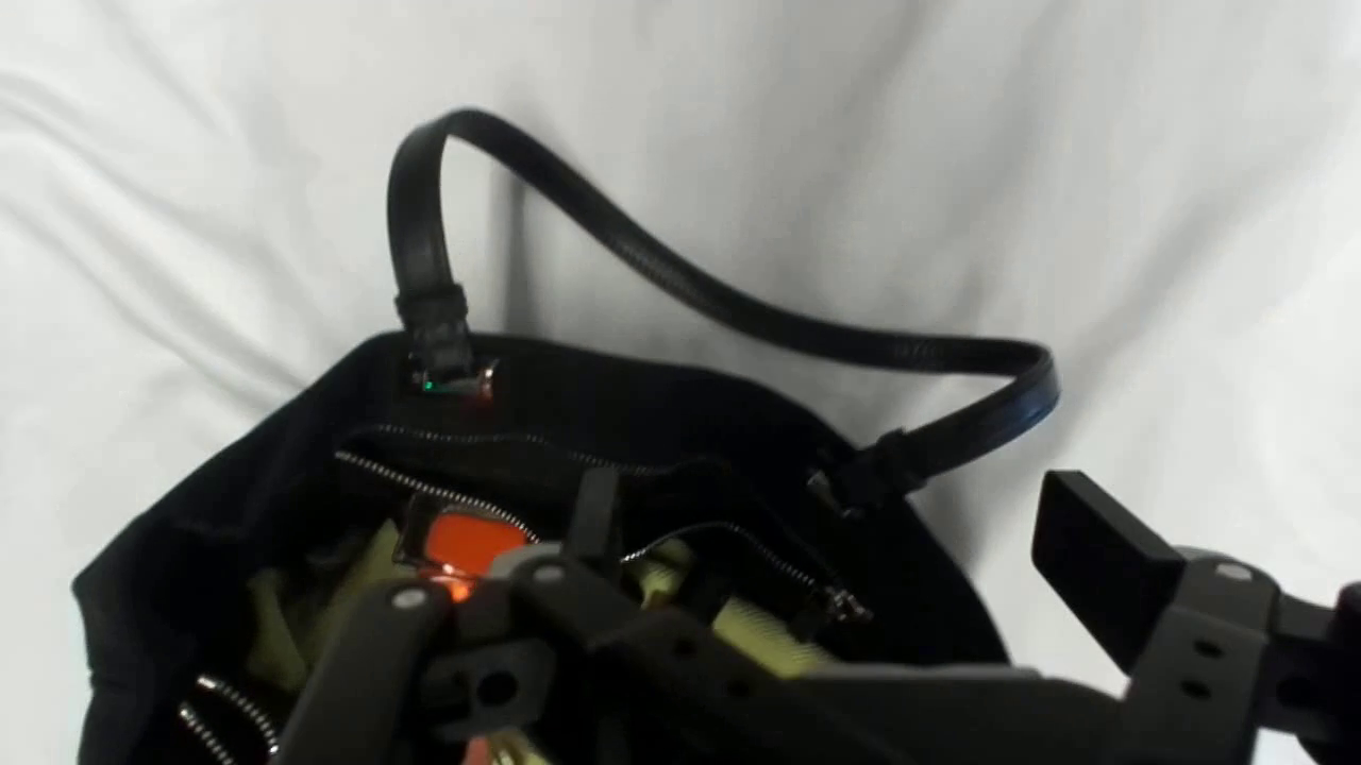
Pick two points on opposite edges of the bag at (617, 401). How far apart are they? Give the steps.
True span ≈ 27.5 cm
Endpoints: (214, 457), (1034, 345)
Span in the image = √((1034 − 214)² + (457 − 345)²) = 828 px
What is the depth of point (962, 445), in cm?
22.8
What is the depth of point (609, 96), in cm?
30.4
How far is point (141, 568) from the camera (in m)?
0.189
